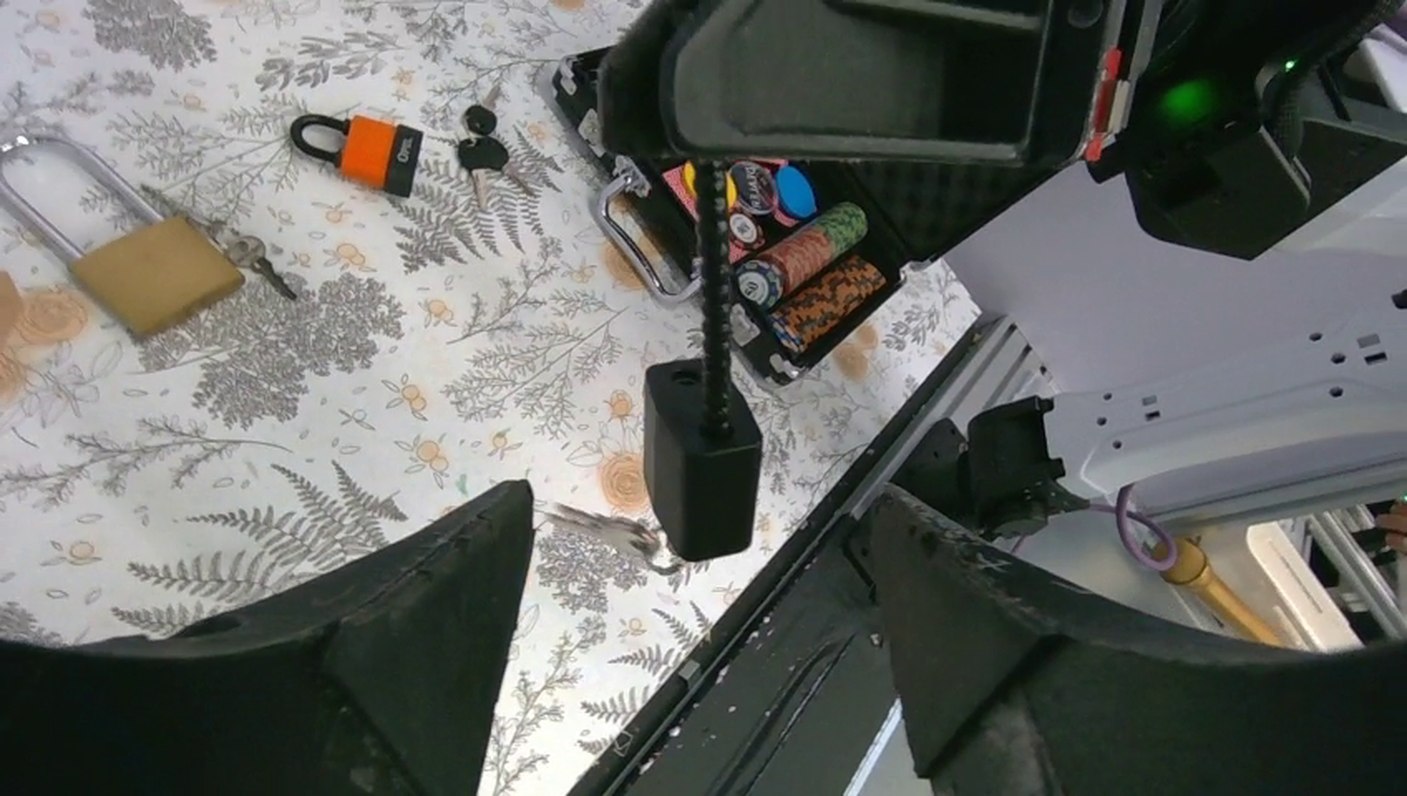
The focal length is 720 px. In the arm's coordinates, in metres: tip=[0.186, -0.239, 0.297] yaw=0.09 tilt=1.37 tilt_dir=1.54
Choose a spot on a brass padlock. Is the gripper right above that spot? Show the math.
Brass padlock: at (158, 274)
Spot straight below the gripper: (696, 495)
Offset right in the picture ≈ -0.156 m
Offset up in the picture ≈ 0.167 m
Picture right, in the arm's axes = (cos(yaw), sin(yaw)) = (cos(0.09), sin(0.09)) = (0.996, 0.090)
Picture up, in the arm's axes = (-sin(yaw), cos(yaw)) = (-0.090, 0.996)
Move = offset right × picture right + offset up × picture up = -0.156 × (0.996, 0.090) + 0.167 × (-0.090, 0.996) = (-0.170, 0.152) m
Goal = tip + move = (0.186, -0.239) + (-0.170, 0.152) = (0.016, -0.087) m
Distance to move = √((-0.170)² + 0.152²) = 0.228 m
Lined up (within 0.02 m)? 0.228 ≥ 0.02, so no
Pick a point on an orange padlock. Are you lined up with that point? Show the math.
Orange padlock: at (385, 155)
Spot straight below the gripper: (696, 495)
Offset right in the picture ≈ -0.073 m
Offset up in the picture ≈ 0.286 m
Picture right, in the arm's axes = (cos(yaw), sin(yaw)) = (cos(0.09), sin(0.09)) = (0.996, 0.090)
Picture up, in the arm's axes = (-sin(yaw), cos(yaw)) = (-0.090, 0.996)
Move = offset right × picture right + offset up × picture up = -0.073 × (0.996, 0.090) + 0.286 × (-0.090, 0.996) = (-0.098, 0.278) m
Goal = tip + move = (0.186, -0.239) + (-0.098, 0.278) = (0.088, 0.039) m
Distance to move = √((-0.098)² + 0.278²) = 0.295 m
Lined up (within 0.02 m)? 0.295 ≥ 0.02, so no
